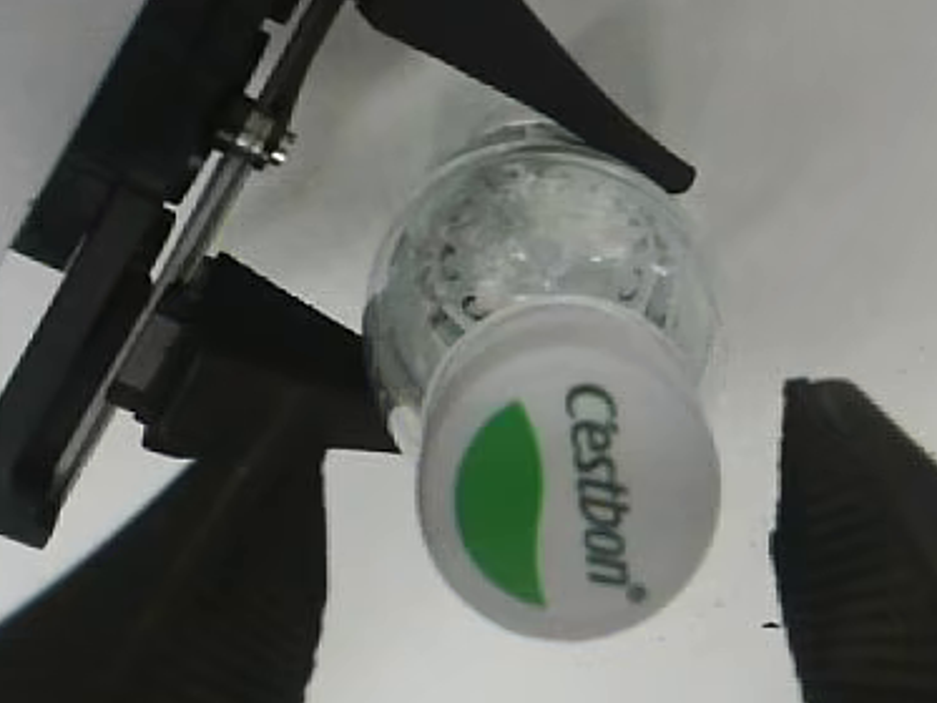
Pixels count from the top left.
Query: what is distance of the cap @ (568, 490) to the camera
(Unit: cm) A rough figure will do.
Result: 12 cm
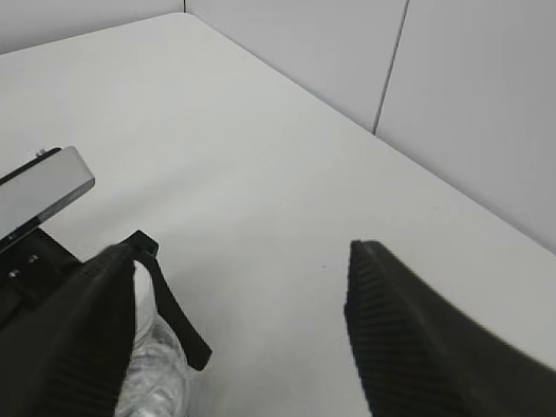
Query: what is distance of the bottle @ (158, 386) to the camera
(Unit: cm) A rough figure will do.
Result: 23 cm
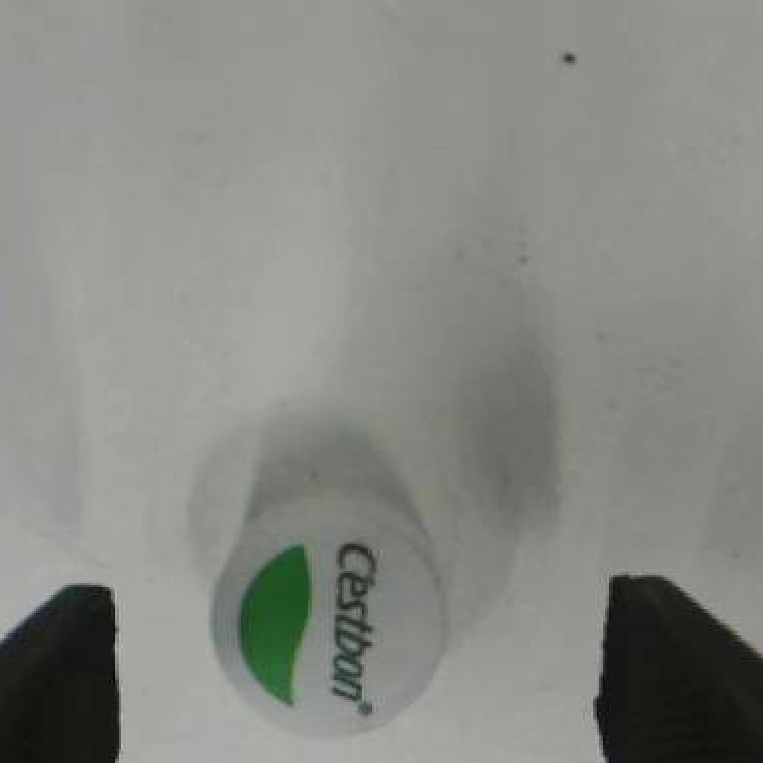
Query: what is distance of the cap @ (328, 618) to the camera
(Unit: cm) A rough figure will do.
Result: 13 cm
